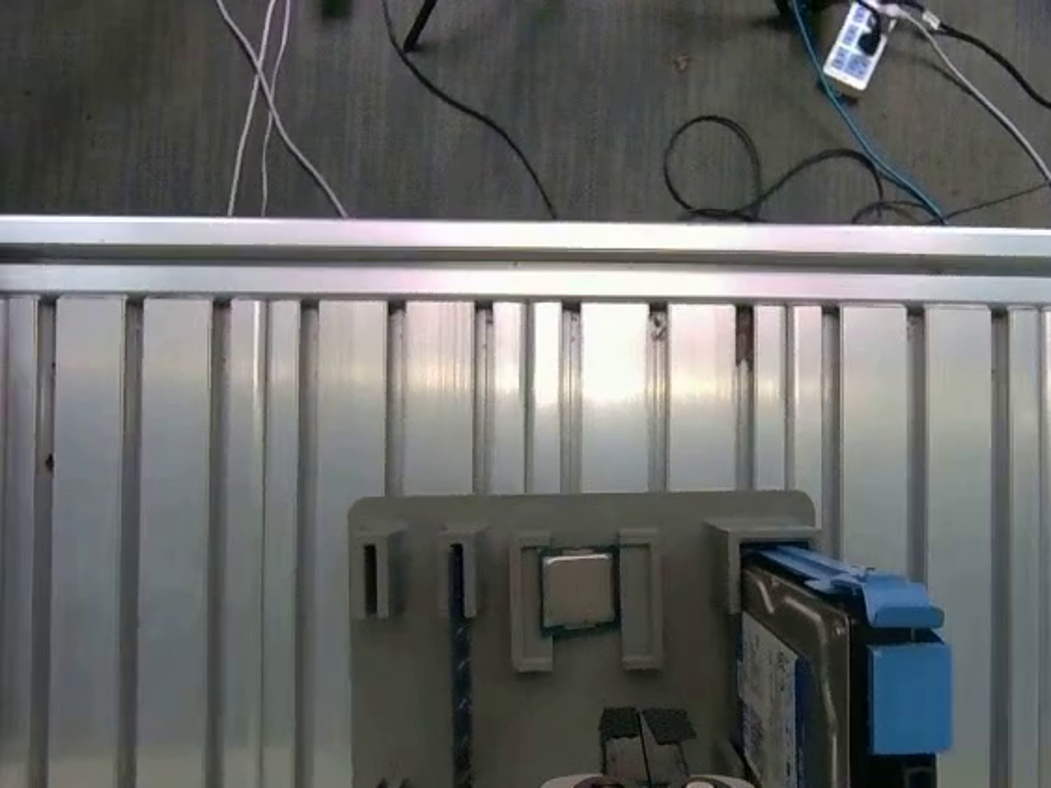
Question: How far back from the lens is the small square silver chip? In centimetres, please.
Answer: about 32 centimetres

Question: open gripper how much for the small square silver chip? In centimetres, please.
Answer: about 3 centimetres

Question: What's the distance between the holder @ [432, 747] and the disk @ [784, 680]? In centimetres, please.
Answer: about 17 centimetres

